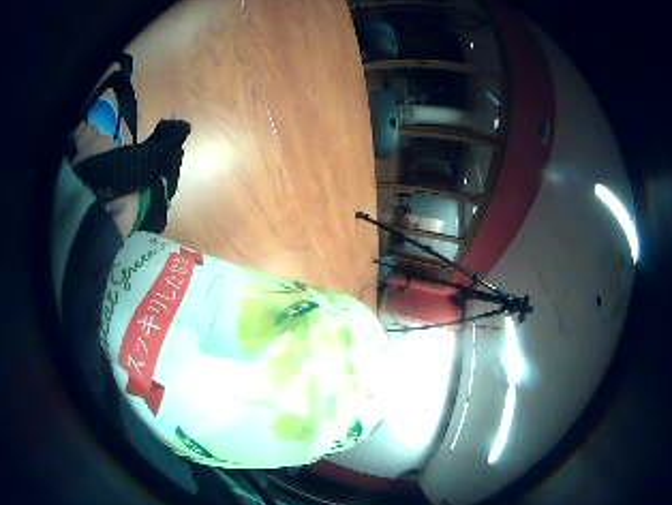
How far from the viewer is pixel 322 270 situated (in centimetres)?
53.1

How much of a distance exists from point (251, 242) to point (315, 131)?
0.303 meters

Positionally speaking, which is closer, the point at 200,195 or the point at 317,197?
the point at 200,195

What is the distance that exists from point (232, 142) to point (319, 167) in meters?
0.244

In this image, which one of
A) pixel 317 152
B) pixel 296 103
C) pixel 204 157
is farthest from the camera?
pixel 317 152

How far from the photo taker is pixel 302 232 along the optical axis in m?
0.395

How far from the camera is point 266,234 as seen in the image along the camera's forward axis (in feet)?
0.964

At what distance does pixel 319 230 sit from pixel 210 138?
1.148 ft

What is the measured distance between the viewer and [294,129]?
0.906 ft

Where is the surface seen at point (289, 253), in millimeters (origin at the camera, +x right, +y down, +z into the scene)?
(-107, 3, 369)

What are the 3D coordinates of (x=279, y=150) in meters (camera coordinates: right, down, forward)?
(-0.109, -0.192, 0.264)

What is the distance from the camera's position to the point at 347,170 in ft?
1.731

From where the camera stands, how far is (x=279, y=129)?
24.5 centimetres

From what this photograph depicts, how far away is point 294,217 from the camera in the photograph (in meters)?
0.353

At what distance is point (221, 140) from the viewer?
166 mm

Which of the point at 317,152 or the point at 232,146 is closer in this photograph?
the point at 232,146

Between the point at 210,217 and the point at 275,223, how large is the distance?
13.0 cm

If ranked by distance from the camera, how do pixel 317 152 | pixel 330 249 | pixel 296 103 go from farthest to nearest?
pixel 330 249 → pixel 317 152 → pixel 296 103

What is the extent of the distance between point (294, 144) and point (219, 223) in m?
0.220

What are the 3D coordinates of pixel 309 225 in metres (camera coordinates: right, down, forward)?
(-0.070, -0.069, 0.414)

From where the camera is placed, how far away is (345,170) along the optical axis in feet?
1.676

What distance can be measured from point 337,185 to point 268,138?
281mm

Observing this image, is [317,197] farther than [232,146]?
Yes
